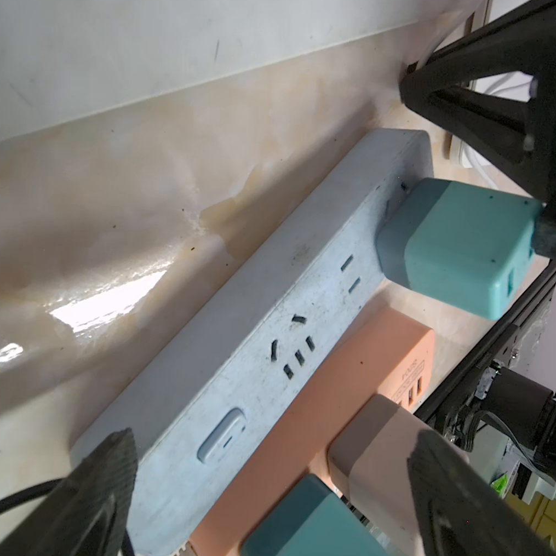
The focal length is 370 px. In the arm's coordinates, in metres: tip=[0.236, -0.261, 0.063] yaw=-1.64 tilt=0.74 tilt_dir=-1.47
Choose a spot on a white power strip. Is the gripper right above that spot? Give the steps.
White power strip: pixel (211, 395)
Spot straight below the gripper: (215, 403)
Gap right in the picture ≈ -0.001 m
Gap up in the picture ≈ 0.004 m
Picture right, in the arm's axes = (cos(yaw), sin(yaw)) = (cos(-1.64), sin(-1.64)) = (-0.069, -0.998)
Picture up, in the arm's axes = (-sin(yaw), cos(yaw)) = (0.998, -0.069)
Move = gap right * picture right + gap up * picture up = -0.001 * (-0.069, -0.998) + 0.004 * (0.998, -0.069) = (0.004, 0.001) m
New position = tip + move = (0.236, -0.261) + (0.004, 0.001) = (0.240, -0.260) m
Length of the move = sqrt(0.004^2 + 0.001^2) = 0.004 m
Lined up (within 0.02 m)? 0.004 < 0.02, so yes
